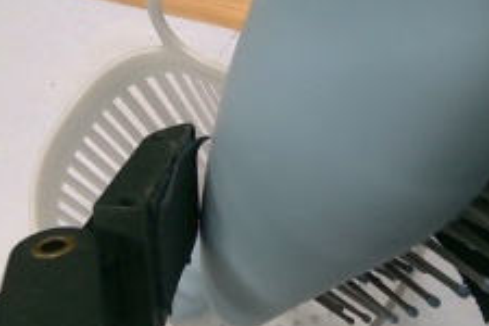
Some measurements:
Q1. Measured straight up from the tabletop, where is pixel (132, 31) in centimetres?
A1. 0.0

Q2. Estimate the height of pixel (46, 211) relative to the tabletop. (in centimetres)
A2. 9.0

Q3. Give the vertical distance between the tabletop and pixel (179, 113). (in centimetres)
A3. 6.0

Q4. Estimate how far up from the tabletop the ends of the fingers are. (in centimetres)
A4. 11.7

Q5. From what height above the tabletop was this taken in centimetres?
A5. 21.5

